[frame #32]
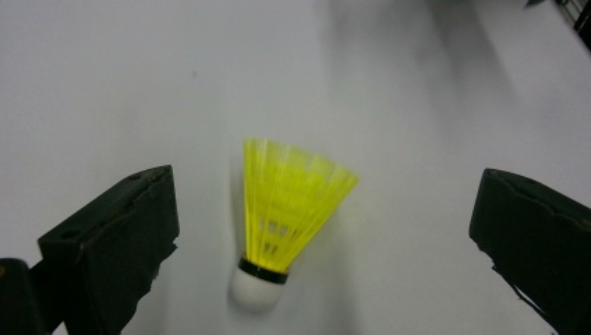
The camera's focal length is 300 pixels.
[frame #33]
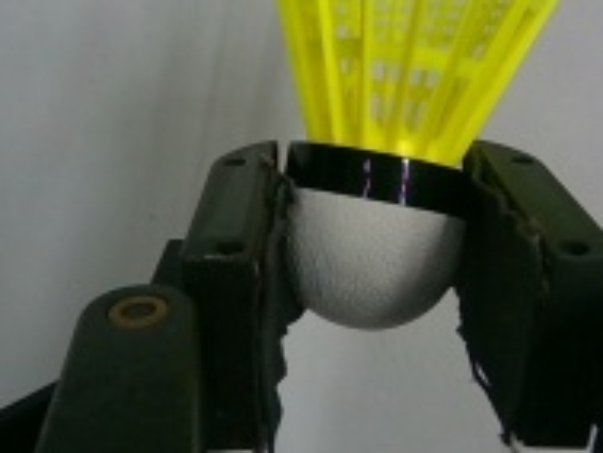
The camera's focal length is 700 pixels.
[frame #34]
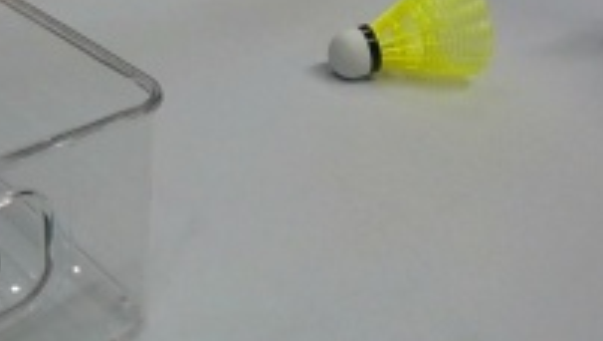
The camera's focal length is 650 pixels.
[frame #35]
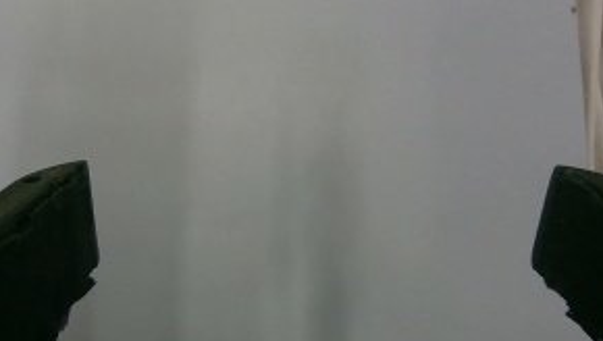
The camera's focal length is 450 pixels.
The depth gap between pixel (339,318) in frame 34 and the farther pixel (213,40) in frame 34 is 156 mm.
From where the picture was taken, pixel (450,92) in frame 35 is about 198 mm away.
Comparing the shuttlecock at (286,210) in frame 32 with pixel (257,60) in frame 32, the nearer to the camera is the shuttlecock at (286,210) in frame 32.
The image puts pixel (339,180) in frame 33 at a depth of 89 mm.
